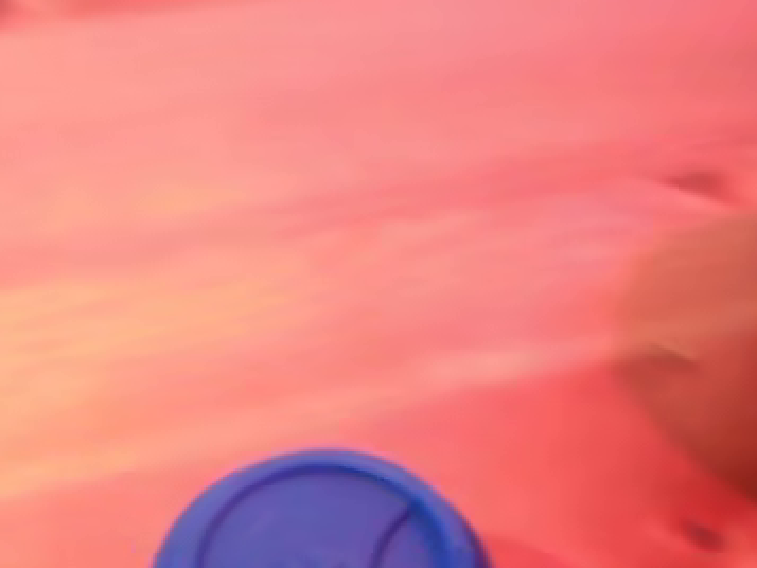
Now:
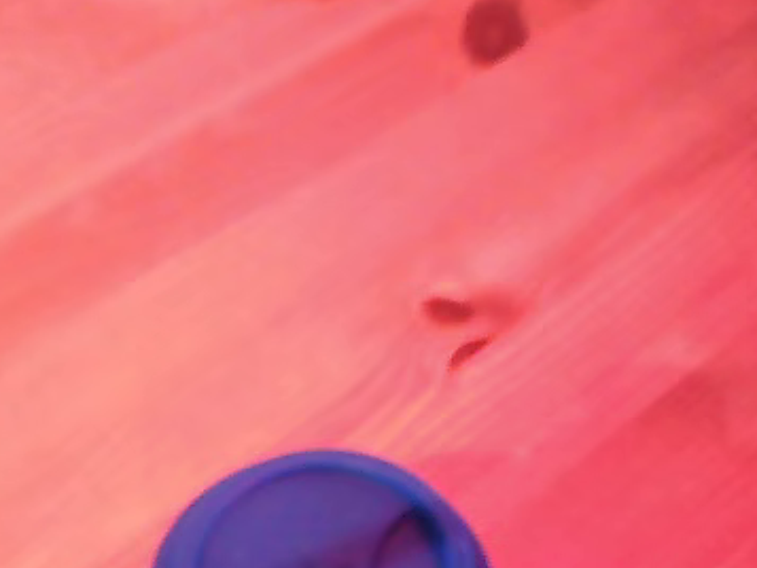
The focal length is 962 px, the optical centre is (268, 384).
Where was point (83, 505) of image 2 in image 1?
[696, 113]
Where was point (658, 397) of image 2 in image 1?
out of view
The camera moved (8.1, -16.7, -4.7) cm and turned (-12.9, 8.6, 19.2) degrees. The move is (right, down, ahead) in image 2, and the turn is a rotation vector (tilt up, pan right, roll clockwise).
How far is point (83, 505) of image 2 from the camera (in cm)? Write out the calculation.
In image 1: (696, 113)
Lens distortion: small
With the camera's turn undone = (696, 113) rotated by (12.9, -8.6, -19.2) degrees = (417, -232)
Shift in y = -232 - 505 = -737 px
Pixels from centre = -232 - 384 = -616 px
Depth = (focal length · move down - pixels from centre · move ahead) / shift = (962 · (-16.7) - (-616) · (-4.7)) / (-737) = (-16065.4 - 2895.2) / (-737) = -18960.6 / (-737) = 25.7 cm
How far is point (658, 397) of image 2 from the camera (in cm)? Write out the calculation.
In image 1: out of view, so can't triangulate
Depth ≈ 26.8 cm
